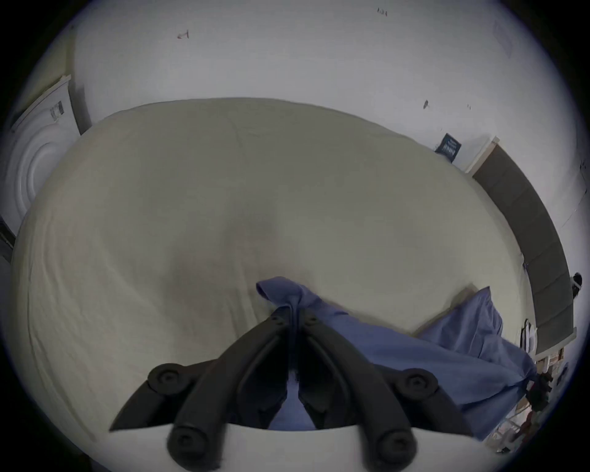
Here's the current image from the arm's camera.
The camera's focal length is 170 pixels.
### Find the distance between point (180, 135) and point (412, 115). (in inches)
The distance is about 33.7 in.

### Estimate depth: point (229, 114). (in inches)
I'd say 13.5 in.

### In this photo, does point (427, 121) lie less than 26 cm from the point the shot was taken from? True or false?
False

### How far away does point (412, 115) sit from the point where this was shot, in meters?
Its depth is about 0.526 m.

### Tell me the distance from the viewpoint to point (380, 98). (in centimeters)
Depth: 48.9 cm.

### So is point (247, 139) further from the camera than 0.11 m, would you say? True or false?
True

